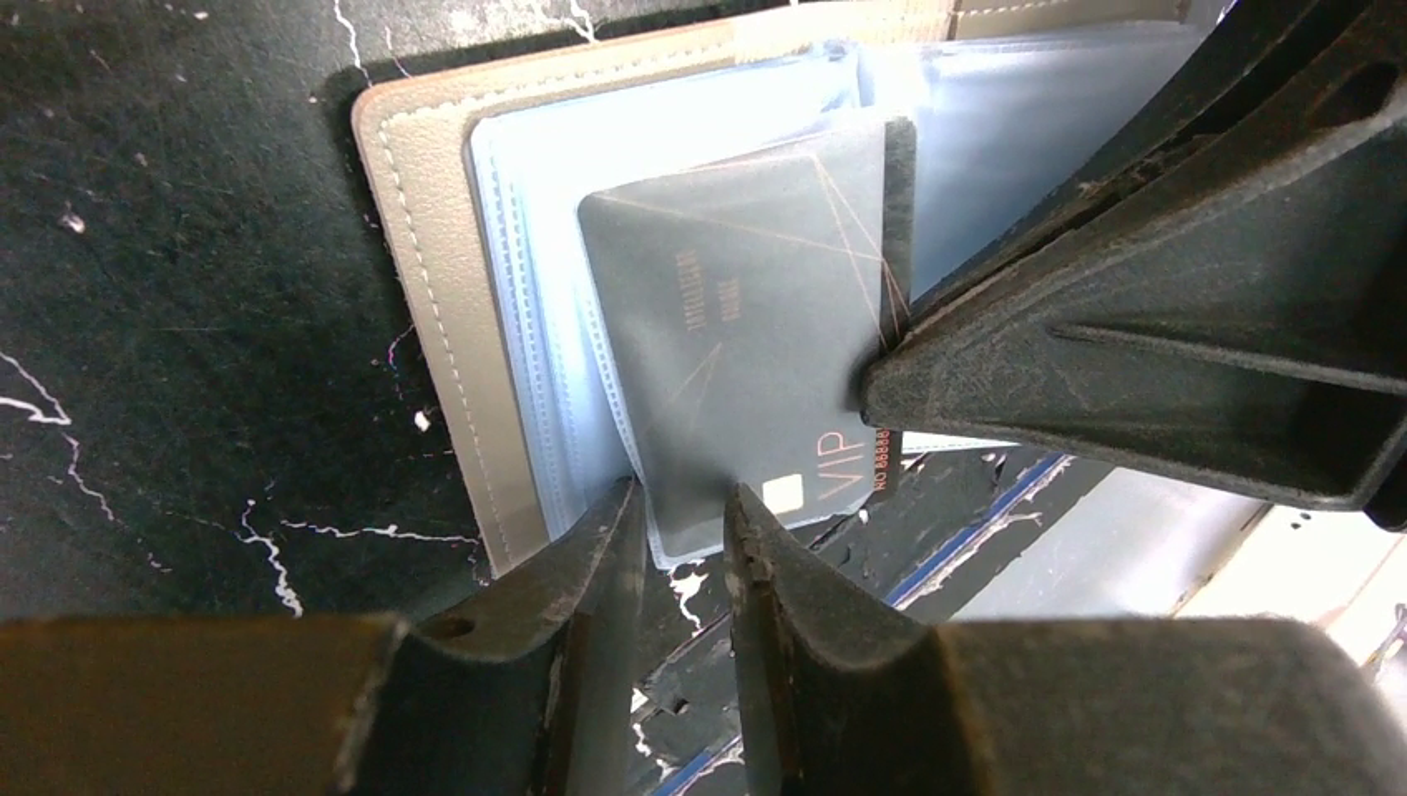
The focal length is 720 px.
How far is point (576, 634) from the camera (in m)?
0.074
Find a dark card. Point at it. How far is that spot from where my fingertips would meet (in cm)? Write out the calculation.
Where the fingertips would meet: pixel (679, 490), depth ≈ 14.9 cm
Dark card: pixel (749, 289), depth ≈ 12.4 cm
Ahead = object depth − fingertip depth = 12.4 − 14.9 = -2.5 cm
Right of the fingertips ≈ 1.2 cm
Down from the fingertips ≈ -3.8 cm
Total distance = √(ahead² + right² + down²) = √((-2.5)² + 1.2² + (-3.8)²) = 4.7 cm
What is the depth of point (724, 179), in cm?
11.4
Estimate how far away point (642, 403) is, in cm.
13.2
